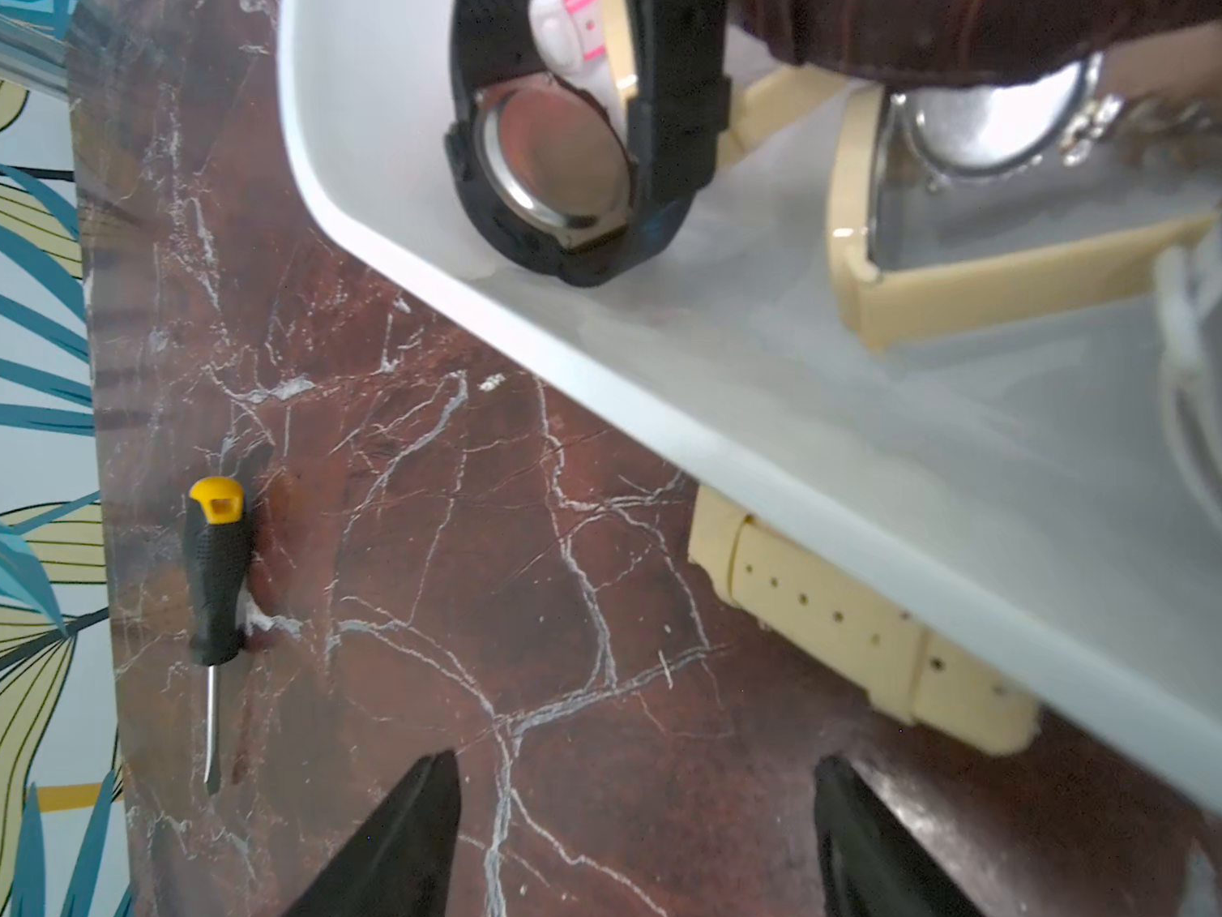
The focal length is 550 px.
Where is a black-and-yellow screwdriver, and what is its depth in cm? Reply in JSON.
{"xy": [215, 524], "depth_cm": 25.4}
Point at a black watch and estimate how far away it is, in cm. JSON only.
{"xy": [577, 203], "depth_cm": 12.9}
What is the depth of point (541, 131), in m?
0.127
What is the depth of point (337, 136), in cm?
12.0
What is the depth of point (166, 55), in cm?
32.6
